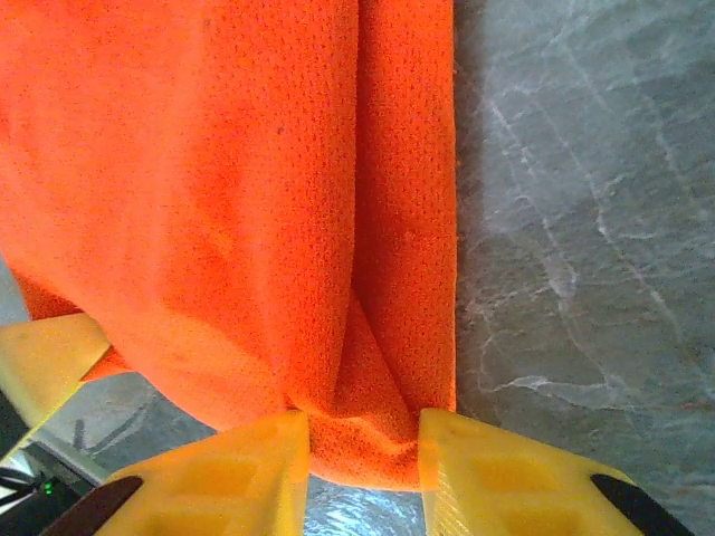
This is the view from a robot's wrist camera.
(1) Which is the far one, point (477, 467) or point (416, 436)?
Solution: Point (416, 436).
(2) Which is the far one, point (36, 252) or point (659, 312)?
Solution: Point (36, 252).
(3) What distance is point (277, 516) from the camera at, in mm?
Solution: 64 mm.
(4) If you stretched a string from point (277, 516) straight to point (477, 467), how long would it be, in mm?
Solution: 32 mm.
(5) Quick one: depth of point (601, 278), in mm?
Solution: 71 mm.
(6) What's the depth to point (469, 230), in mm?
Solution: 82 mm.
